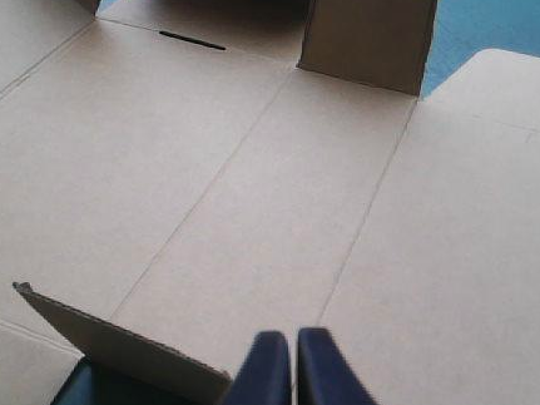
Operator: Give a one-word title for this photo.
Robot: Packaging
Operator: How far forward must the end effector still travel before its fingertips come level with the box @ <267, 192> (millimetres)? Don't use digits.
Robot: Two hundred sixty-six millimetres
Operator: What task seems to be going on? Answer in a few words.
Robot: Folding or unfolding a box
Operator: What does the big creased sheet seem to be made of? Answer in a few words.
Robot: Brown cardboard
